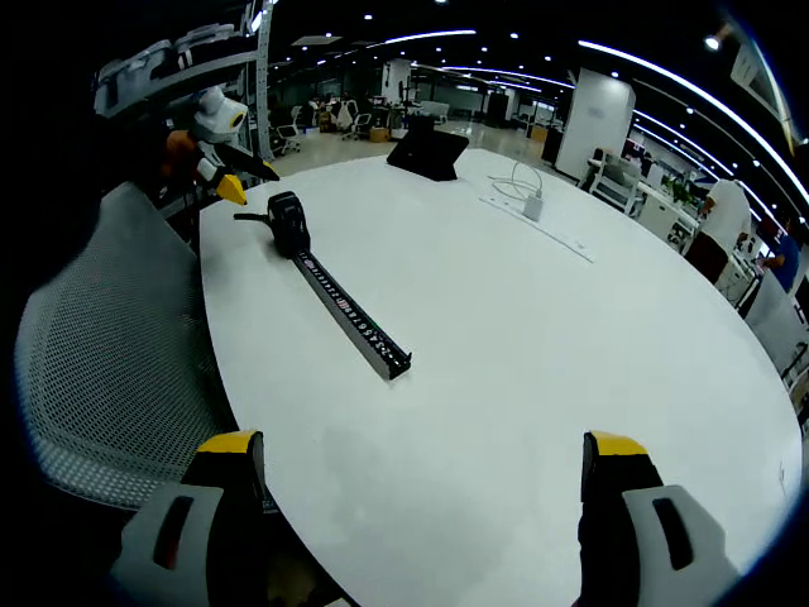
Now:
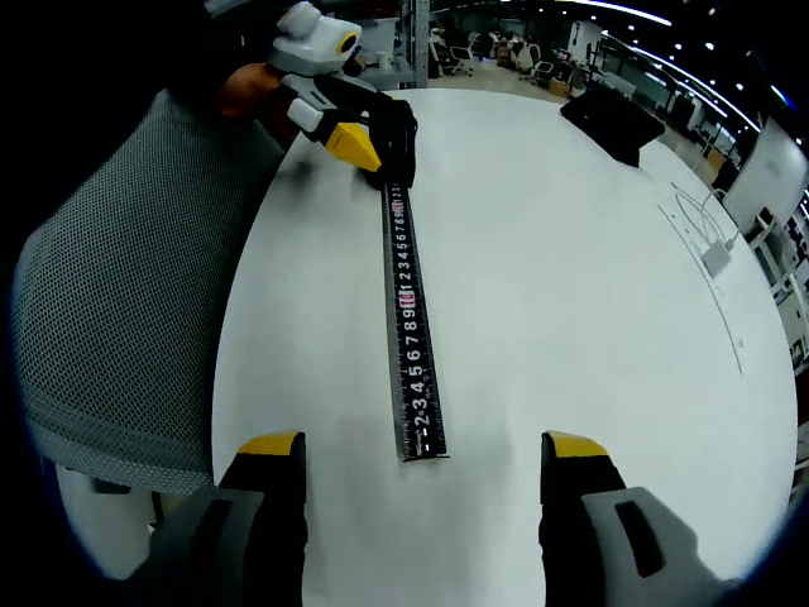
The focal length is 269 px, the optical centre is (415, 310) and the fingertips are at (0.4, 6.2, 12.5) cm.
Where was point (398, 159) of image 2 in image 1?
[287, 232]
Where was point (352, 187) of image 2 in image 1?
[269, 261]
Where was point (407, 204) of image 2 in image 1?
[314, 260]
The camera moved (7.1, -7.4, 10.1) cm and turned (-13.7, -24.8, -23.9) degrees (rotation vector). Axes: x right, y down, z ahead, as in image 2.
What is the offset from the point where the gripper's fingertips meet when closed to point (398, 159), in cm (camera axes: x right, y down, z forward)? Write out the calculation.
Same point in image 1: (287, 232)
Lens distortion: too large to triangulate
Estimated depth ≈ 22.5 cm
Right of the camera ≈ -1.6 cm
Down from the camera ≈ -14.2 cm
From the fingertips = (right, down, depth) - fingertips = (-1.6, -14.2, 22.5) - (0.4, 6.2, 12.5) = (-2.0, -20.4, 10.0) cm
Between the fingers? no
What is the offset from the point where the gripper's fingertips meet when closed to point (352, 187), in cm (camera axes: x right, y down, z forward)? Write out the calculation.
Same point in image 1: (269, 261)
Lens distortion: too large to triangulate
Estimated depth ≈ 26.3 cm
Right of the camera ≈ -6.9 cm
Down from the camera ≈ -13.3 cm
From the fingertips = (right, down, depth) - fingertips = (-6.9, -13.3, 26.3) - (0.4, 6.2, 12.5) = (-7.3, -19.5, 13.8) cm
Between the fingers? no
